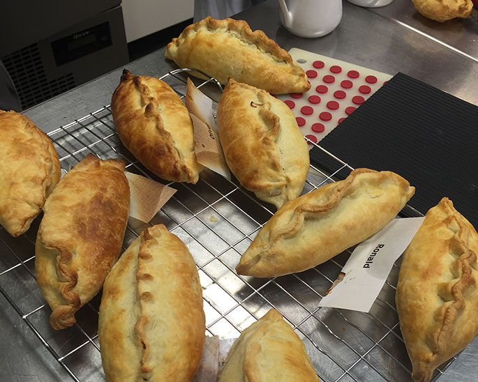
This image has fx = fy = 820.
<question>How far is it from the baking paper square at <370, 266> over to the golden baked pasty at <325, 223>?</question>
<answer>6.3 centimeters</answer>
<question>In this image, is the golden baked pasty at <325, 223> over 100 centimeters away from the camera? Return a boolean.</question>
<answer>false</answer>
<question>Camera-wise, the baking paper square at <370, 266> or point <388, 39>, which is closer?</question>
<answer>the baking paper square at <370, 266></answer>
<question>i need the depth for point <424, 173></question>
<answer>96.1 centimeters</answer>
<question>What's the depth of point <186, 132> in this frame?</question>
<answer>93.0 centimeters</answer>
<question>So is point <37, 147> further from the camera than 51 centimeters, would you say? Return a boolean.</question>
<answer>true</answer>
